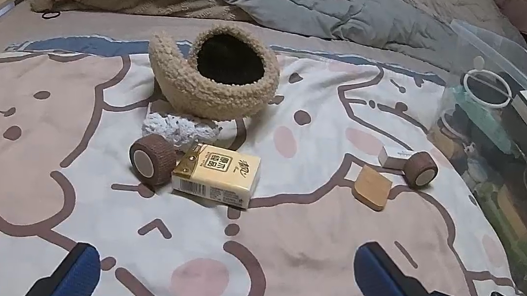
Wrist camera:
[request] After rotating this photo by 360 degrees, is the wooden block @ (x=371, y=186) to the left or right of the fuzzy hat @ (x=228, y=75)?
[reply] Right.
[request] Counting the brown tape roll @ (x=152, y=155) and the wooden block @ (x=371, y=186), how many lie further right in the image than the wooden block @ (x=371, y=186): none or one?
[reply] None.
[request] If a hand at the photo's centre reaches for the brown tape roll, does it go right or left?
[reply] Left.
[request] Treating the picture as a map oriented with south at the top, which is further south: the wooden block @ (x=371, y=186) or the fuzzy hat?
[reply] The fuzzy hat.
